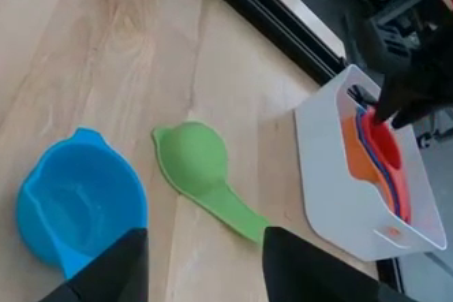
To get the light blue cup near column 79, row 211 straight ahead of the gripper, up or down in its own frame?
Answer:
down
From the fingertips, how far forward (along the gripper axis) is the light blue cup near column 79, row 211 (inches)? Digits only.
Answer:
5.8
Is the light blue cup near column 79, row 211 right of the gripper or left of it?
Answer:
left
